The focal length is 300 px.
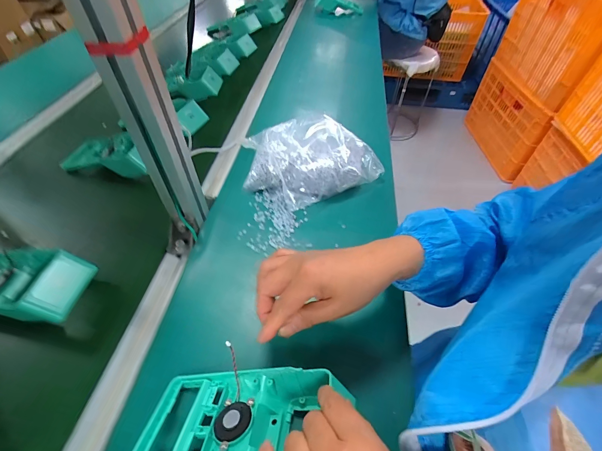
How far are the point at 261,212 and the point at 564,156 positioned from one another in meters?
1.344

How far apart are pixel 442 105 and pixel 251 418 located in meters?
2.322

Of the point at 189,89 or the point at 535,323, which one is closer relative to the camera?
the point at 535,323

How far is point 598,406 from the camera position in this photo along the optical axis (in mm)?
167

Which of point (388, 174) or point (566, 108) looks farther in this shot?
point (566, 108)

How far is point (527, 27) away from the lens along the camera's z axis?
1.374 m

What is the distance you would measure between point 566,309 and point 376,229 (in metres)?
0.307

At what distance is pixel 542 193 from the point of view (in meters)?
0.287

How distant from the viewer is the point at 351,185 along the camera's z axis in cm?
50.1

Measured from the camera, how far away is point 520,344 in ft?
0.619

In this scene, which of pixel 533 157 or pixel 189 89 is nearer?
pixel 189 89

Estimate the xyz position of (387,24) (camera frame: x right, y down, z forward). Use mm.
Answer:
(414, -958, 1418)

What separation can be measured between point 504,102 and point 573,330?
1.867m

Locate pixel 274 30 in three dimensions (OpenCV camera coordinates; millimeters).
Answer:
(-95, -703, 1068)

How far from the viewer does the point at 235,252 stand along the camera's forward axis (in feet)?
1.421

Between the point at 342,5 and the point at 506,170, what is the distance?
3.834 ft

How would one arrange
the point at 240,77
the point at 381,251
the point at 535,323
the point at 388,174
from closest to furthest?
the point at 535,323
the point at 381,251
the point at 388,174
the point at 240,77

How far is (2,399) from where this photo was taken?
309mm

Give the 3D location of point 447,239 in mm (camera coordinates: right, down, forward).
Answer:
(150, 14, 304)

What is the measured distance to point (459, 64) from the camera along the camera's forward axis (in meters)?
1.957

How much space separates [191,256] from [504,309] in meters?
0.374

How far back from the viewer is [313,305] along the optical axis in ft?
0.905

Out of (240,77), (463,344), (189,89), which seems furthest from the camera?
(240,77)
